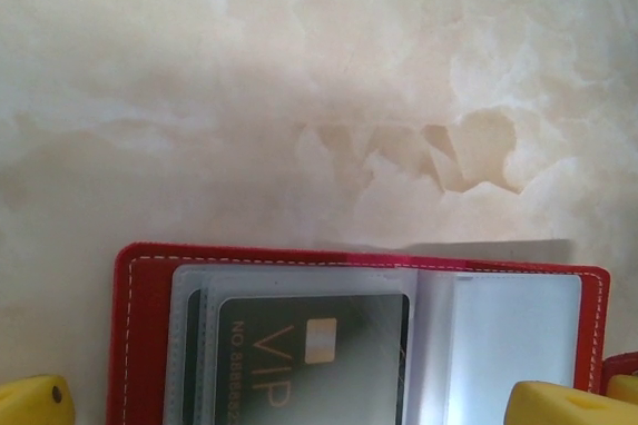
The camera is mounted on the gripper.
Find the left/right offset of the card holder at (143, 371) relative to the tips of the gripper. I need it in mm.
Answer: Left by 32 mm.
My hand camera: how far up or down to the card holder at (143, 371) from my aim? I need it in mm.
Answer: Up by 4 mm.
